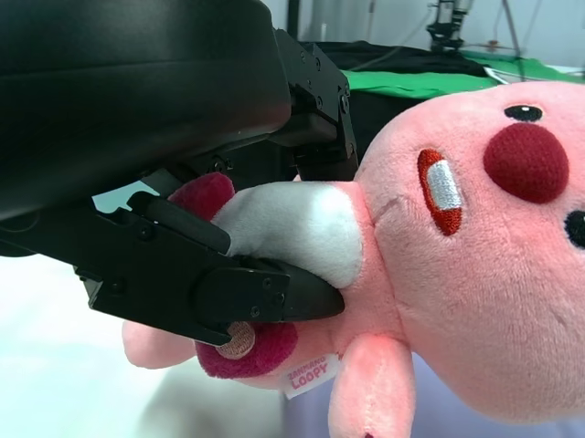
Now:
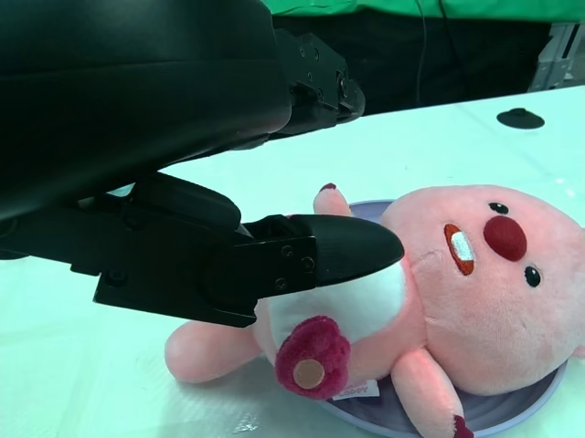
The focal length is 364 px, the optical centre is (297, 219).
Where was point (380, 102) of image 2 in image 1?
hidden
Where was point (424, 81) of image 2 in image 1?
hidden
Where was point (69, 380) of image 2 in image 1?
[55, 411]
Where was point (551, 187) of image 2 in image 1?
out of view
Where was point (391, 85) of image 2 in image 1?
hidden
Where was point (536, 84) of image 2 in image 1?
out of view
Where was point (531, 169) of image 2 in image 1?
out of view
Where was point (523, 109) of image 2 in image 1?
out of view
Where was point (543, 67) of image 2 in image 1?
out of view
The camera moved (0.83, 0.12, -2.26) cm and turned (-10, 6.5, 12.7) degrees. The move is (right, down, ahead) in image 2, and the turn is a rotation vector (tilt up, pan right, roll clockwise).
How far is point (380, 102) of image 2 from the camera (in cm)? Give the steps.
Match in image 1: hidden, so can't triangulate
Estimated depth ≈ 84.1 cm
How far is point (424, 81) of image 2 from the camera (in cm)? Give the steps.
Match in image 1: hidden, so can't triangulate
Estimated depth ≈ 81.2 cm
